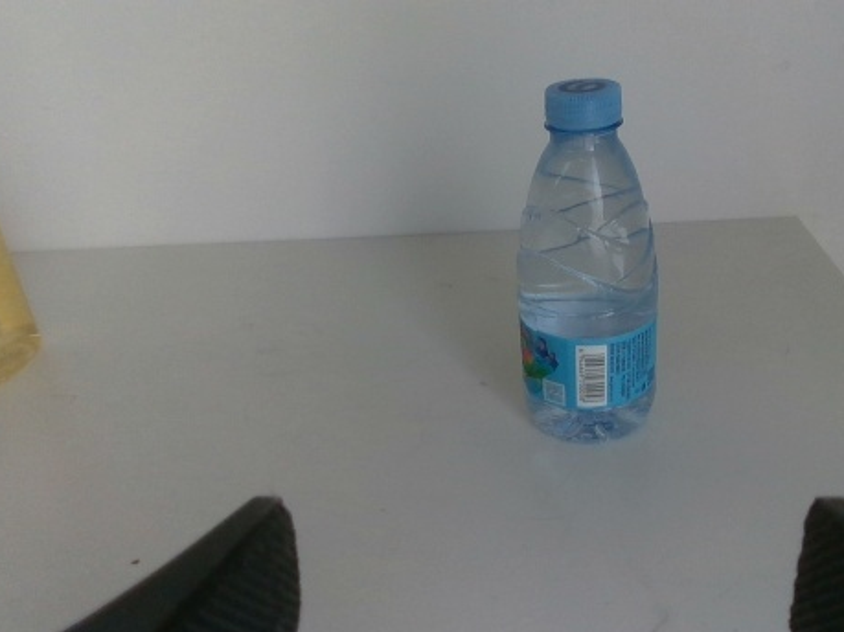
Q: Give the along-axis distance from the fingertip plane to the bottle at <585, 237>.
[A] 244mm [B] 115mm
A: A
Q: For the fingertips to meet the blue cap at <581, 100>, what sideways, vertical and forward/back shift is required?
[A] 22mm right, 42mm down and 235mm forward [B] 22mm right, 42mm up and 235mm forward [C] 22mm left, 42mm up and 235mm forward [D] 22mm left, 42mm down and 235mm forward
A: B
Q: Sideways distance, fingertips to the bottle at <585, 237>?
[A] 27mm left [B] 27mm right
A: B
